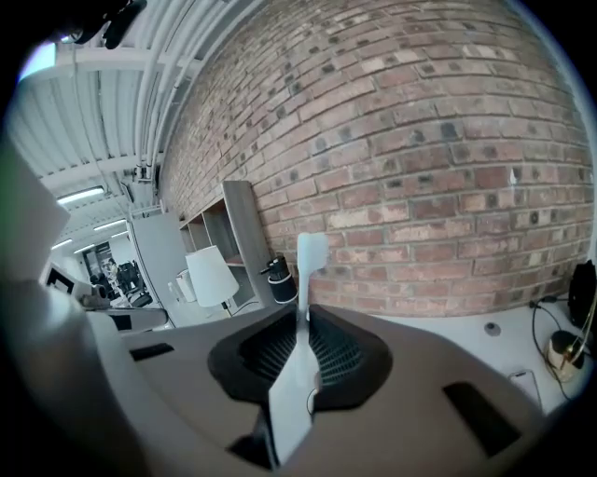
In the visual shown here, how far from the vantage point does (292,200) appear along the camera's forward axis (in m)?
0.480

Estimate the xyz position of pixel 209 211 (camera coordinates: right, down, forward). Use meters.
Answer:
(-0.455, -0.134, 0.626)

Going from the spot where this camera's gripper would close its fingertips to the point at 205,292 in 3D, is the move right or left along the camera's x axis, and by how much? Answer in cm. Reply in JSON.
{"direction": "left", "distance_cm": 29.8}

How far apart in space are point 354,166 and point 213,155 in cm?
79.2

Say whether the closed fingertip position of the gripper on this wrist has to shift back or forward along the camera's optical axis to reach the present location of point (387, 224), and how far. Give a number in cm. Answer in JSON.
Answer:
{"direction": "forward", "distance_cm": 23.1}

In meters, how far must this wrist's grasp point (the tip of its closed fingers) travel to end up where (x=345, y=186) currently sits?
0.354

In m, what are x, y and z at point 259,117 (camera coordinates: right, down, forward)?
(-0.160, -0.473, 0.440)

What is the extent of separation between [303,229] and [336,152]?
10.49 inches

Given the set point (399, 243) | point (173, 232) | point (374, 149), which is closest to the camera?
point (374, 149)

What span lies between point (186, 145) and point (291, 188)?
122.5 cm

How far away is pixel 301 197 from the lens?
1.495 feet

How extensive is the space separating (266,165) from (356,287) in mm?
549

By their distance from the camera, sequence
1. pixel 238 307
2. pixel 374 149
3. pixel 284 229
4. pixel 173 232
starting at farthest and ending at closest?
pixel 173 232
pixel 238 307
pixel 284 229
pixel 374 149

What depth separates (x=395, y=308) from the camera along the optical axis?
38.5 cm

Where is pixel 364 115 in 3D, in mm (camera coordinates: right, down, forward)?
(163, -317, 277)

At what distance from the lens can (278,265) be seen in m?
0.474

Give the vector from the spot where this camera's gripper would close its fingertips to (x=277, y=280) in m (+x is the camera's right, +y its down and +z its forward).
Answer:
(-0.073, 0.092, 0.364)

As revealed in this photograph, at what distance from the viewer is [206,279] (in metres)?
0.392

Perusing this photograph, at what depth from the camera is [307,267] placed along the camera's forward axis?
0.110 meters

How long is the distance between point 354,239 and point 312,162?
26.6 cm

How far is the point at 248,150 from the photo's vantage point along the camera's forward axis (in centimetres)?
51.9

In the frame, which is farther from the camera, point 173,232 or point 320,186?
point 173,232

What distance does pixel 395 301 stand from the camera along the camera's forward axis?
1.240 feet

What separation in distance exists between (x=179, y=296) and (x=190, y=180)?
0.934 metres

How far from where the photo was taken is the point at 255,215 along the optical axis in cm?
57.5

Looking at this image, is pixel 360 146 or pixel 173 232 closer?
pixel 360 146
